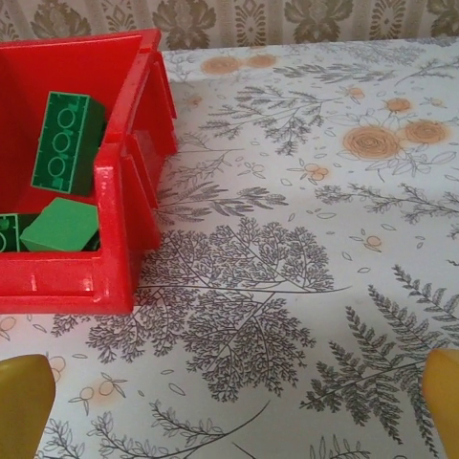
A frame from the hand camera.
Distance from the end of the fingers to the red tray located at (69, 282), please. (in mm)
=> 106 mm.
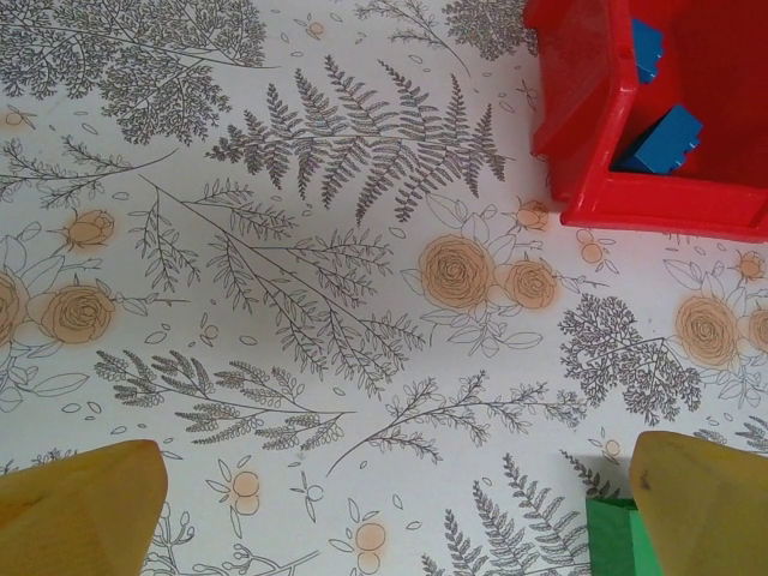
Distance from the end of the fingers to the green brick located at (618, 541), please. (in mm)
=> 160 mm.
